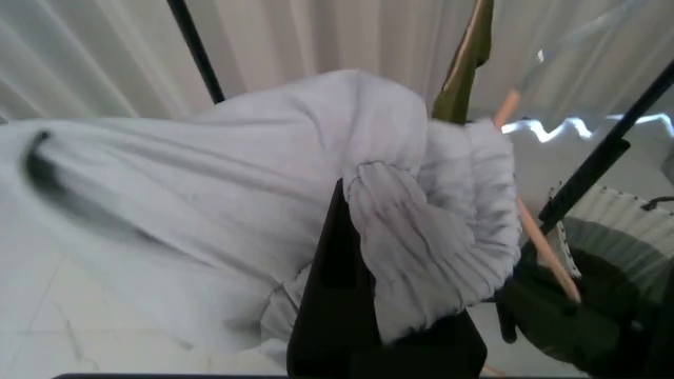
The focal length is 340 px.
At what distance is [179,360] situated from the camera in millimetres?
1143

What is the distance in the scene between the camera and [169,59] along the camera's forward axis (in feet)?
4.05

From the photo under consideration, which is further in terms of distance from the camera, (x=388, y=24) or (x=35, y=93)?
(x=35, y=93)

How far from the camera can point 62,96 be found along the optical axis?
1.32 metres

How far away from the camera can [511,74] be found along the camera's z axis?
1324 millimetres

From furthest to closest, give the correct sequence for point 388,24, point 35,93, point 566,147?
1. point 566,147
2. point 35,93
3. point 388,24

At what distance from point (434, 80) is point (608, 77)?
27.54 inches

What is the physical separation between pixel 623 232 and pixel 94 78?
1821mm

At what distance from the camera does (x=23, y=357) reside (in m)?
1.18

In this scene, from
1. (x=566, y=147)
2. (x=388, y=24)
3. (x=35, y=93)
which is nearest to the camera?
(x=388, y=24)

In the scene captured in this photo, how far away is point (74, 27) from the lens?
1.09 m

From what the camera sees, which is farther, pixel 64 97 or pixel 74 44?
pixel 64 97

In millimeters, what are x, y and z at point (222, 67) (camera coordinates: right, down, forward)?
(-417, -469, 1275)

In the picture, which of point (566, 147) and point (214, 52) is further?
point (566, 147)

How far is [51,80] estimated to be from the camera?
4.125 feet

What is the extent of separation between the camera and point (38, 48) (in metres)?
1.14

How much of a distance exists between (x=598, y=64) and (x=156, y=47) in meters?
1.64

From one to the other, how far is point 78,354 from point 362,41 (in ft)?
4.83

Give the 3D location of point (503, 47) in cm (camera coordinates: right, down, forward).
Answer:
(61.2, -52.2, 121.4)

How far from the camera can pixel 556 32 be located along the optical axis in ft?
3.84

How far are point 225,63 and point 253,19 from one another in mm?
228

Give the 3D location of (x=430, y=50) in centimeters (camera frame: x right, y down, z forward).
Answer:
(33.9, -50.3, 119.3)

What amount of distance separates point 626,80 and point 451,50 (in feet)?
2.53
